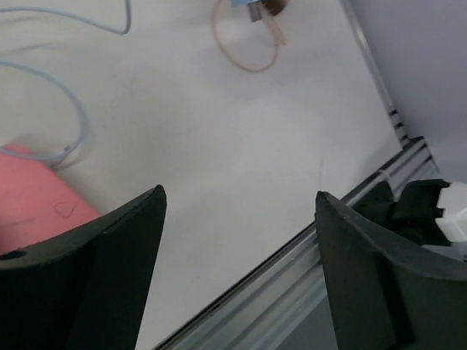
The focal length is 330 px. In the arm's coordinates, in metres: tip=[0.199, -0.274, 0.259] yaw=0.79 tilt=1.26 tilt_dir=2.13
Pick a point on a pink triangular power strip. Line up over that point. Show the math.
Pink triangular power strip: at (30, 206)
Going straight down, the gripper lands at: (108, 230)
Offset right in the picture ≈ -0.073 m
Offset up in the picture ≈ 0.012 m
Picture right, in the arm's axes = (cos(yaw), sin(yaw)) = (cos(0.79), sin(0.79)) = (0.704, 0.710)
Picture up, in the arm's axes = (-sin(yaw), cos(yaw)) = (-0.710, 0.704)
Move = offset right × picture right + offset up × picture up = -0.073 × (0.704, 0.710) + 0.012 × (-0.710, 0.704) = (-0.060, -0.043) m
Target = tip + move = (0.199, -0.274) + (-0.060, -0.043) = (0.139, -0.317) m
Distance to move = √((-0.060)² + (-0.043)²) = 0.074 m
Lined up to begin with (within 0.02 m)? 0.074 ≥ 0.02, so no
